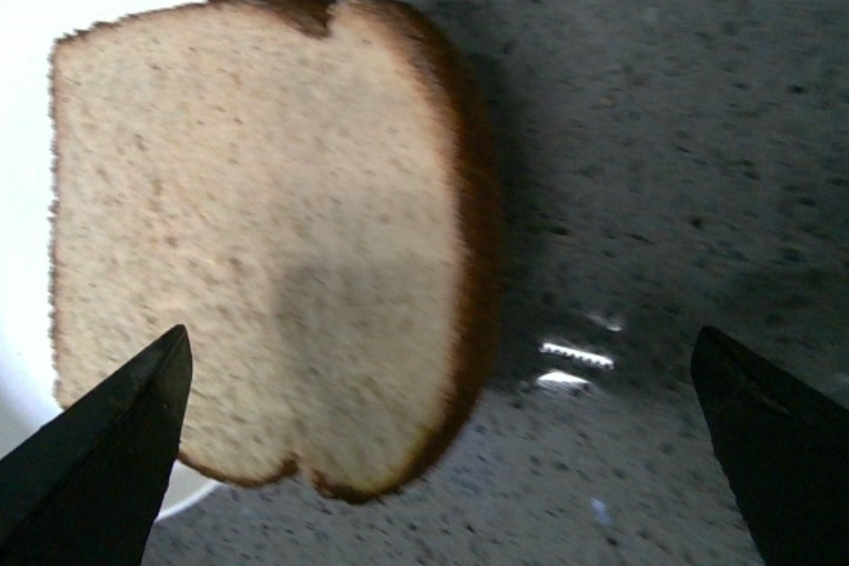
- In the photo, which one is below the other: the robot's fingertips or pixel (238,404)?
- Pixel (238,404).
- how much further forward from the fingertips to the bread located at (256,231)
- About 3.2cm.
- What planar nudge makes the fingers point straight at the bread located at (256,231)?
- 3.4cm left, 0.1cm up.
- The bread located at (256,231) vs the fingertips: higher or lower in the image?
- Higher.
